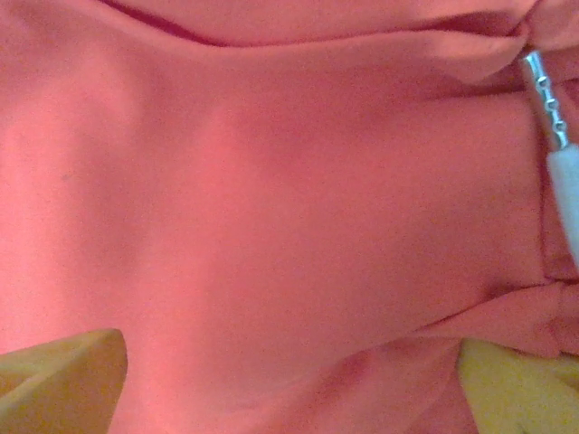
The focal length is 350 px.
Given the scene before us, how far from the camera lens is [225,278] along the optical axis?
104 millimetres

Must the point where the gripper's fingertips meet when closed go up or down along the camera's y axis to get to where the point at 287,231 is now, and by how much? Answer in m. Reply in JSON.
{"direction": "up", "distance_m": 0.031}

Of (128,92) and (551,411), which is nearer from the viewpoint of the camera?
(551,411)

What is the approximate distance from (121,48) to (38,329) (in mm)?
108

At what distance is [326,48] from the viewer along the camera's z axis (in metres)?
0.083

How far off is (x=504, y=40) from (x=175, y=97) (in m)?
0.083

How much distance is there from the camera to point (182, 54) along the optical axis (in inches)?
3.75

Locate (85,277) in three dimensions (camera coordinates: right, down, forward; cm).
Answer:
(-7.3, 2.2, 12.3)

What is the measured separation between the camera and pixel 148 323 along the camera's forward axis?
0.390ft

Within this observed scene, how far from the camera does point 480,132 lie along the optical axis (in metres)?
0.077

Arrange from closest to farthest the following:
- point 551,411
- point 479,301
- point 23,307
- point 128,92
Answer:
point 551,411
point 479,301
point 128,92
point 23,307

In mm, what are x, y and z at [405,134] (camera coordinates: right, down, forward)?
(27, -19, 84)

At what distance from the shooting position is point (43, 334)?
0.133 m

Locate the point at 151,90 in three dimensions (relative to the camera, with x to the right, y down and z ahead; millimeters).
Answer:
(-42, -36, 104)

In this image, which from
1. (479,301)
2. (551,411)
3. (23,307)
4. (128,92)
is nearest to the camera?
(551,411)

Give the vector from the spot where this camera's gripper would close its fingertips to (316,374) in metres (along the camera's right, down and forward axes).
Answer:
(0.006, 0.011, 0.009)

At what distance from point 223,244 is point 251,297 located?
0.017m

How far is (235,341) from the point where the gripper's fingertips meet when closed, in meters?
0.020

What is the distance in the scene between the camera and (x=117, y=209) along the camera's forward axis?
0.380 feet

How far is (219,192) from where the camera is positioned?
10.3 cm

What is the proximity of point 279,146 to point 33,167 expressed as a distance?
0.091 m

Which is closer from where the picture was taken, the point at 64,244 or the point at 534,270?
the point at 534,270

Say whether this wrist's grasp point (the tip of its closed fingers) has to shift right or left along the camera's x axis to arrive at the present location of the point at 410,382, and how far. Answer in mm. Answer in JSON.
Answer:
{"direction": "right", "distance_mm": 31}

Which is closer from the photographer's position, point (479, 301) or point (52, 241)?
point (479, 301)

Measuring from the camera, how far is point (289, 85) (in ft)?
0.300

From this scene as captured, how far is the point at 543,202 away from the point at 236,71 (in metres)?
0.080

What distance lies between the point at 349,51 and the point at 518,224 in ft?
0.182
